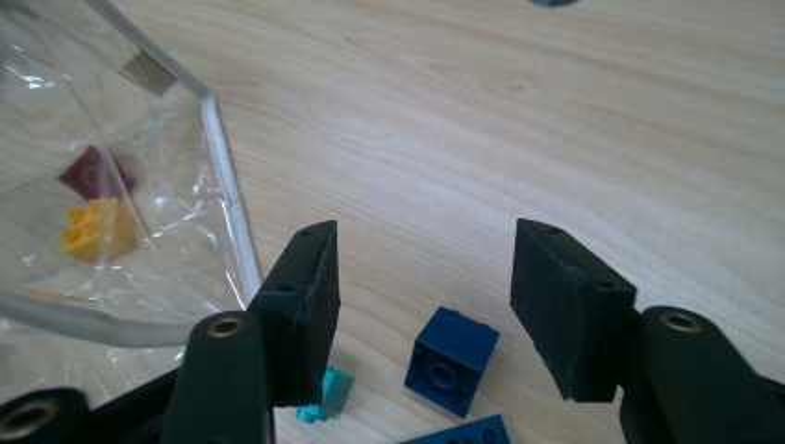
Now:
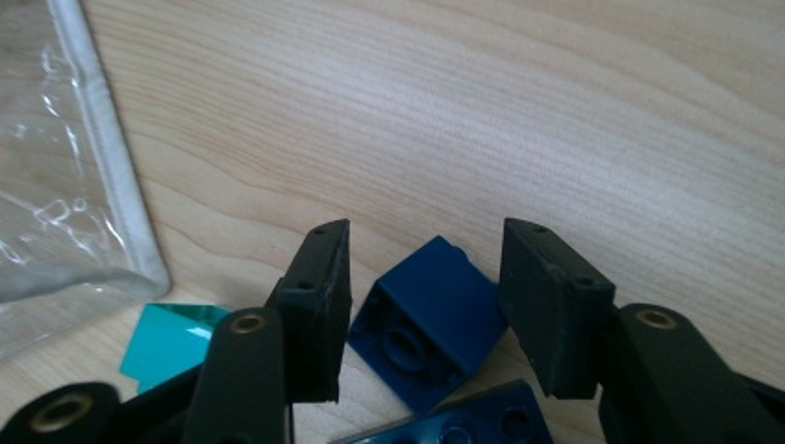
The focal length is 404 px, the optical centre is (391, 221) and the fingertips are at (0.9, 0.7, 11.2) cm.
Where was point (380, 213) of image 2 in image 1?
[414, 301]
